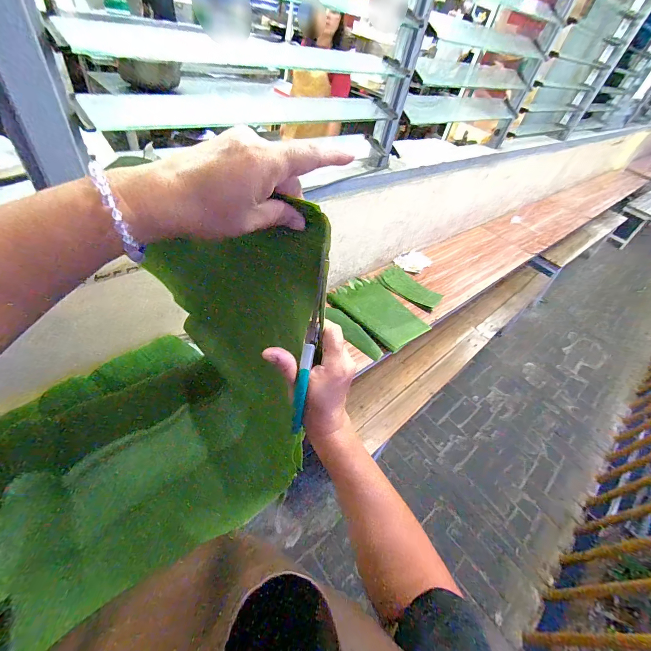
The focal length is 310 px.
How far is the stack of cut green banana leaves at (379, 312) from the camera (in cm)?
105.1
